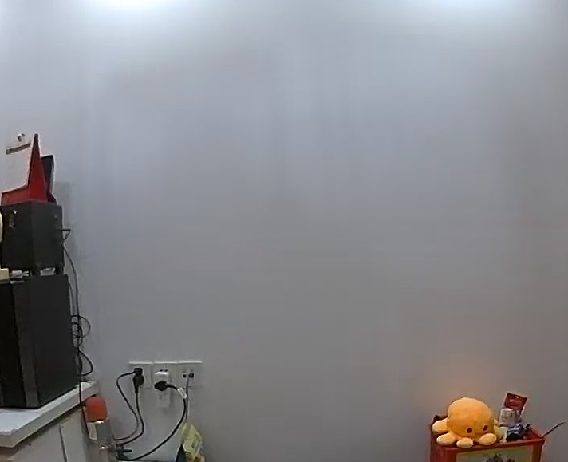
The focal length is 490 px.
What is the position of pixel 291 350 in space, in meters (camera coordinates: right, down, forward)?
(0.023, 0.367, 1.482)

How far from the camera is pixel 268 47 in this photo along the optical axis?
1.57 m

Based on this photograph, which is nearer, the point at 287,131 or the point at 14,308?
the point at 14,308

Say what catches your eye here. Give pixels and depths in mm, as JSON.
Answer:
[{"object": "orange plush", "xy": [467, 421], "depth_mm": 1247}]

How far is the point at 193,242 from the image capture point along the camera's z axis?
4.994 ft

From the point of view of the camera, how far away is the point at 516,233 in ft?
4.86

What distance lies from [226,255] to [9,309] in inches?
26.54

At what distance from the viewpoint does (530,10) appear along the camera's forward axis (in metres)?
1.55

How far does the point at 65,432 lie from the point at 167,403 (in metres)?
0.35

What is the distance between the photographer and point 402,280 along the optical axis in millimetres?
1485

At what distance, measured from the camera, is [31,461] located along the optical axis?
103.1cm

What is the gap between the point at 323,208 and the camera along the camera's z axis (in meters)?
1.51

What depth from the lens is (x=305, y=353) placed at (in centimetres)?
147.9

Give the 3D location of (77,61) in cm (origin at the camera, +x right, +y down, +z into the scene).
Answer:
(-73.2, -64.6, 160.7)

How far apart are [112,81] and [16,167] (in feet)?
1.52

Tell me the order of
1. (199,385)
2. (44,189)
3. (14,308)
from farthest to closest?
1. (199,385)
2. (44,189)
3. (14,308)

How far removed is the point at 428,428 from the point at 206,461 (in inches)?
29.16

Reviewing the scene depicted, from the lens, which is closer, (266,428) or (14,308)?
(14,308)
